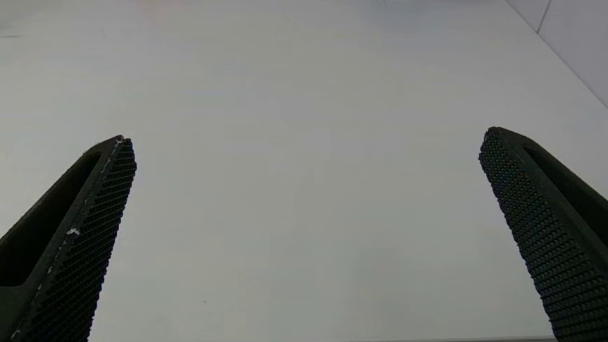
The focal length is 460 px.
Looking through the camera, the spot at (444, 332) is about 0.23 m away.
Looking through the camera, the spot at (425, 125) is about 0.35 m away.
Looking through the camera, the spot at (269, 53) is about 0.42 m away.
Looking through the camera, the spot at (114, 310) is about 0.23 m away.
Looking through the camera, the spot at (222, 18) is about 0.47 m away.
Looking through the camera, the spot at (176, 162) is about 0.31 m away.
